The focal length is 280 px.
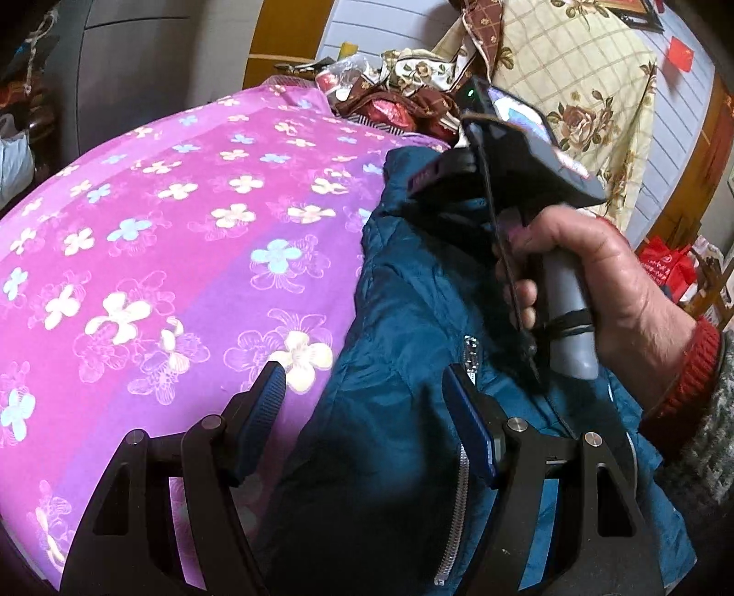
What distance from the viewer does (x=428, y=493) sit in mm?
103

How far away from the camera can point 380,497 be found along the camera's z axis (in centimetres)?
9.7

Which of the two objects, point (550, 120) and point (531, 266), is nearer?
point (531, 266)

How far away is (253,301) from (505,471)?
16.4 cm

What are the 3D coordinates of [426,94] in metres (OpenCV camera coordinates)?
(0.193, -0.626, 0.677)

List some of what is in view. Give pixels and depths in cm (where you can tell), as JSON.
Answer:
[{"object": "zipper", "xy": [461, 489], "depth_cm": 10.7}, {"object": "pink-purple flowered bedsheet", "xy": [161, 239], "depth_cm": 18.3}, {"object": "red knit cuff", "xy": [688, 372]}]

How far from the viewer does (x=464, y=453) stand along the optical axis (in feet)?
0.401

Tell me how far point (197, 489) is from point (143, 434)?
3.3cm

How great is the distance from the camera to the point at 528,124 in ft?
0.452

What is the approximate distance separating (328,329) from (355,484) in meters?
0.097

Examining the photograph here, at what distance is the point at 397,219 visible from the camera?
227 mm

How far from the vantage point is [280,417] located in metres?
0.130

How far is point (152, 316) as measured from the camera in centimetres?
14.1

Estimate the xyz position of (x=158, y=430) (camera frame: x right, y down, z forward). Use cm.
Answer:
(-10.1, 6.4, 10.2)

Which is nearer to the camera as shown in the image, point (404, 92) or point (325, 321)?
point (325, 321)

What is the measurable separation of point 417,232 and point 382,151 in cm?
32.1

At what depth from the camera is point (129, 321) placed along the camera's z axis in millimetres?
132

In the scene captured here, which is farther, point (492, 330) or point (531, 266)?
point (492, 330)
